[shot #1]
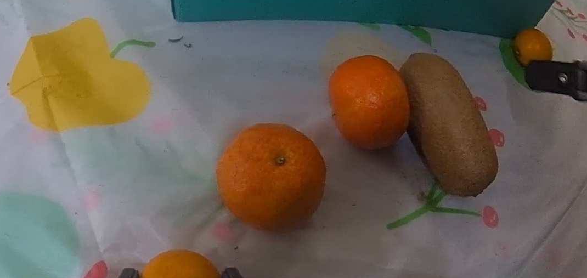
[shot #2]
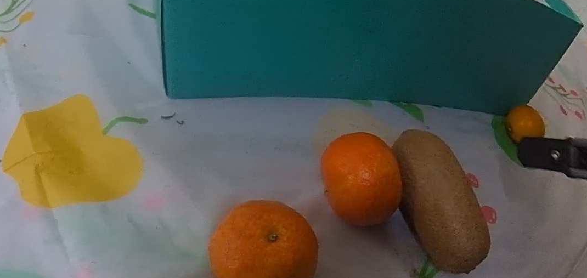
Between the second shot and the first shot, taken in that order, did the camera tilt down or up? Down.
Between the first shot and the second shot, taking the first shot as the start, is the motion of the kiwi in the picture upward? No.
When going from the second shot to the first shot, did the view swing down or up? Down.
